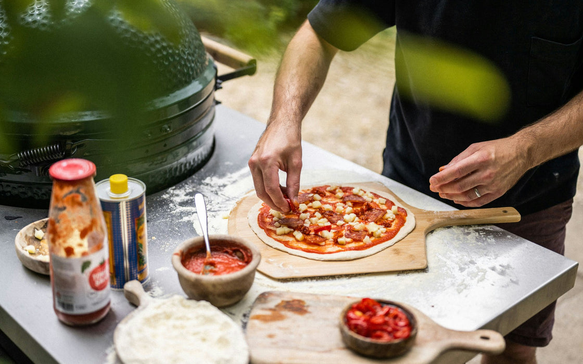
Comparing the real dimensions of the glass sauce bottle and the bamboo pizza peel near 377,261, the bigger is the bamboo pizza peel.
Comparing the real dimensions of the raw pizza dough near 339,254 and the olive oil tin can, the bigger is the raw pizza dough.
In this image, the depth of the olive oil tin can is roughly 4 ft.
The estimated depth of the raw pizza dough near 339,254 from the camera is 4 ft.
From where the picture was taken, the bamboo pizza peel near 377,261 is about 4 ft away.
